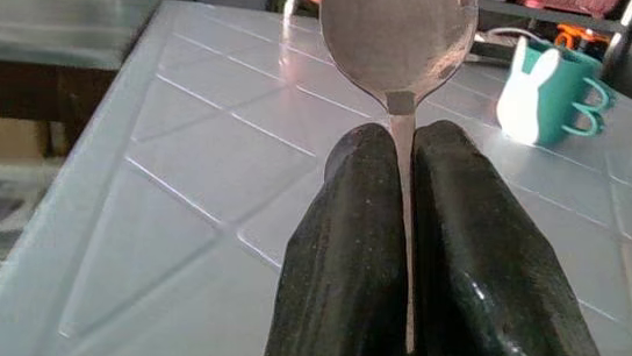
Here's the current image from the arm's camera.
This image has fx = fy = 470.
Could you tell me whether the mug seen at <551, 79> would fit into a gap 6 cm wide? No
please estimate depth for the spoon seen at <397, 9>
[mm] ~119 mm
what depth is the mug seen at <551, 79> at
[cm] ~43.9 cm
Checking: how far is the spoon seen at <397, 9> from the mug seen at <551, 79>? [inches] ~14.3 in
